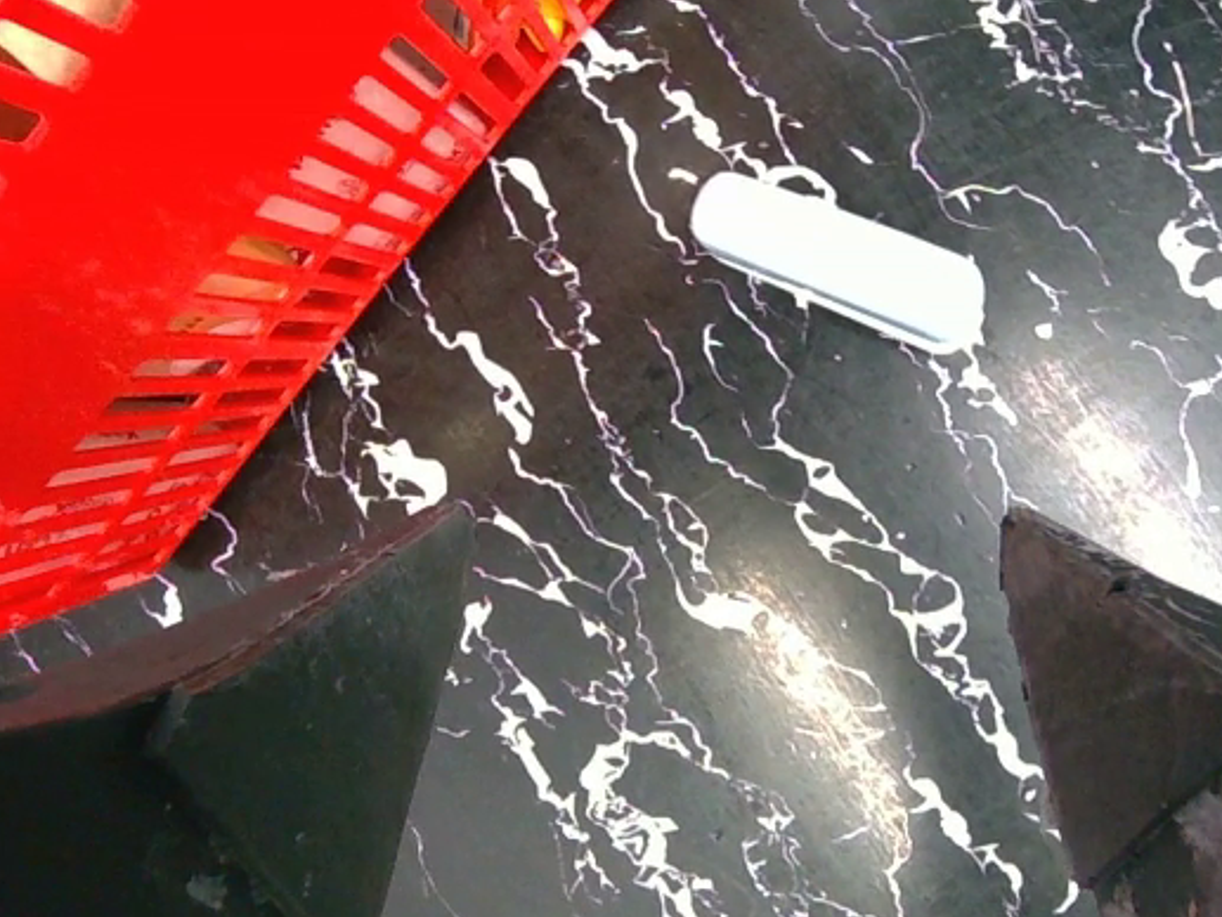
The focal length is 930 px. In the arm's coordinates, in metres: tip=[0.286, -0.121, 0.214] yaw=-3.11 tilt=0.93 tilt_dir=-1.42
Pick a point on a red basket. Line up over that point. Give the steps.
Red basket: at (268, 36)
Spot straight below the gripper: (819, 484)
Error right in the image ≈ -0.125 m
Error up in the image ≈ 0.113 m
Image right, in the arm's axes = (cos(yaw), sin(yaw)) = (cos(-3.11), sin(-3.11)) = (-1.000, -0.032)
Image up, in the arm's axes = (-sin(yaw), cos(yaw)) = (0.032, -1.000)
Move = error right * image right + error up * image up = -0.125 * (-1.000, -0.032) + 0.113 * (0.032, -1.000) = (0.129, -0.109) m
New position = tip + move = (0.286, -0.121) + (0.129, -0.109) = (0.415, -0.230) m
Length of the move = sqrt(0.129^2 + (-0.109)^2) = 0.169 m
Already lined up (within 0.02 m)? 0.169 >= 0.02, so no
